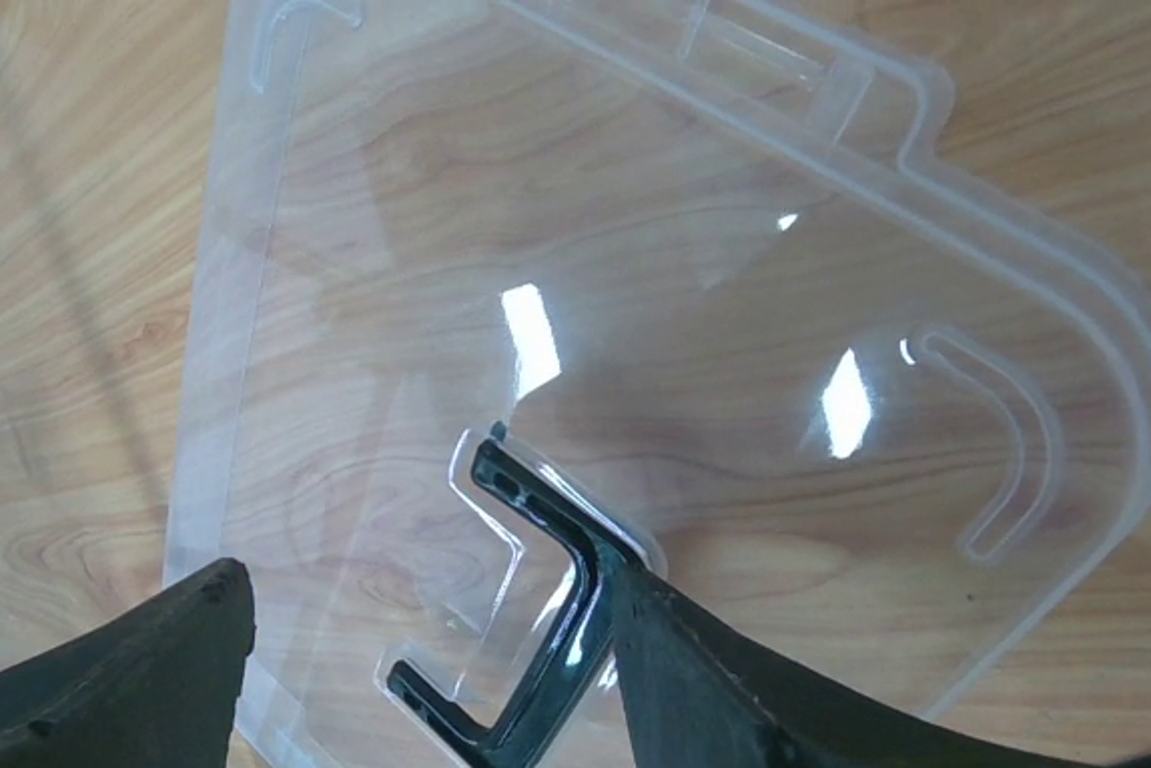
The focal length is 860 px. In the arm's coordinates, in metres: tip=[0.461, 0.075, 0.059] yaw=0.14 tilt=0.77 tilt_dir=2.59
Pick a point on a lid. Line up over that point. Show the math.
Lid: at (594, 221)
Going straight down, the gripper lands at: (537, 514)
Error right in the picture ~ 0.005 m
Error up in the picture ~ 0.056 m
Picture right, in the arm's axes = (cos(yaw), sin(yaw)) = (cos(0.14), sin(0.14)) = (0.990, 0.140)
Picture up, in the arm's axes = (-sin(yaw), cos(yaw)) = (-0.140, 0.990)
Move = error right * picture right + error up * picture up = 0.005 * (0.990, 0.140) + 0.056 * (-0.140, 0.990) = (-0.003, 0.056) m
Target = tip + move = (0.461, 0.075) + (-0.003, 0.056) = (0.458, 0.131) m
Length of the move = sqrt((-0.003)**2 + 0.056**2) = 0.056 m
Lined up before the move (within 0.02 m)? 0.056 >= 0.02, so no
